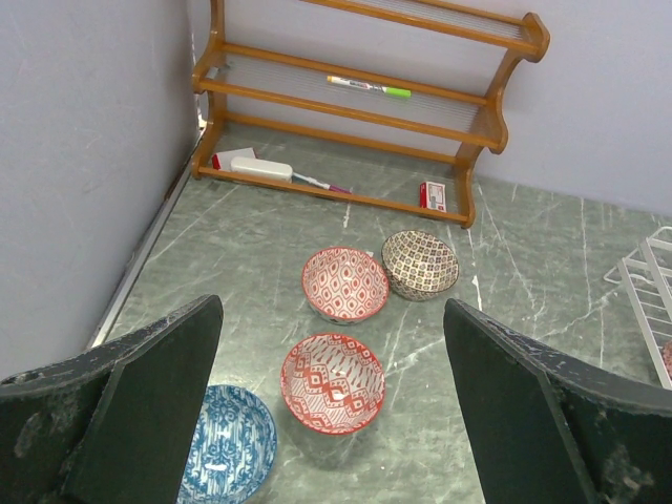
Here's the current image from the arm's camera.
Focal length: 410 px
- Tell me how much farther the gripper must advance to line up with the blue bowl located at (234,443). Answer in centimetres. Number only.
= 4.7
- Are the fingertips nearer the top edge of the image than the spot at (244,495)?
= yes
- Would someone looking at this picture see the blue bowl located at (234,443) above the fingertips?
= no
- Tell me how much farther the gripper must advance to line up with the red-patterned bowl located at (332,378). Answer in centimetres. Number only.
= 13.0
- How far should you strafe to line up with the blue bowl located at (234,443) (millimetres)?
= left by 111
